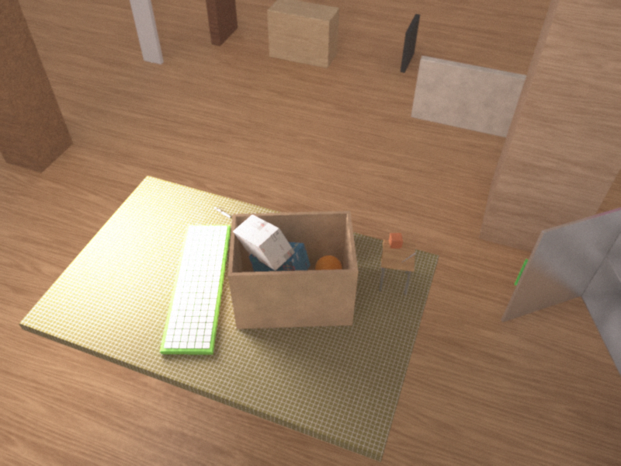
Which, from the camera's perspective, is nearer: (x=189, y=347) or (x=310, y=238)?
(x=189, y=347)

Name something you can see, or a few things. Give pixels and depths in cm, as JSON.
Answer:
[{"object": "cube", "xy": [396, 240], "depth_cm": 144.4}, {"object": "box", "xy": [264, 241], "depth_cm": 126.5}, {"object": "keyboard", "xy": [197, 291], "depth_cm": 148.8}]

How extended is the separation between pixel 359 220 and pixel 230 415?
1247mm

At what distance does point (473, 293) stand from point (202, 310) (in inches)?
63.17

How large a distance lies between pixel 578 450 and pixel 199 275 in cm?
164.6

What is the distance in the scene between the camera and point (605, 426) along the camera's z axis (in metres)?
2.21

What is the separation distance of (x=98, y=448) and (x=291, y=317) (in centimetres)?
122.9

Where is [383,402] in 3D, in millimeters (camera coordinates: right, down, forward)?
(170, 397, 1293)

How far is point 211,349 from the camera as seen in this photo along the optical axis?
4.496 ft

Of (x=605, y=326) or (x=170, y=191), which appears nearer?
(x=170, y=191)

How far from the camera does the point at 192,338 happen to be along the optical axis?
4.557 ft

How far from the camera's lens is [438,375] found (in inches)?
92.70

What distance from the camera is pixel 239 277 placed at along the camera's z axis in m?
1.27

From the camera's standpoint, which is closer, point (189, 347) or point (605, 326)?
point (189, 347)

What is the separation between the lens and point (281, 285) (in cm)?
130.2

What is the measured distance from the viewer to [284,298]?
1.34 m

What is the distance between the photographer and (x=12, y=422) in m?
2.20

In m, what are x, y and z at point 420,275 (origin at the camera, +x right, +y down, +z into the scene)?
(0.308, 0.119, 1.552)
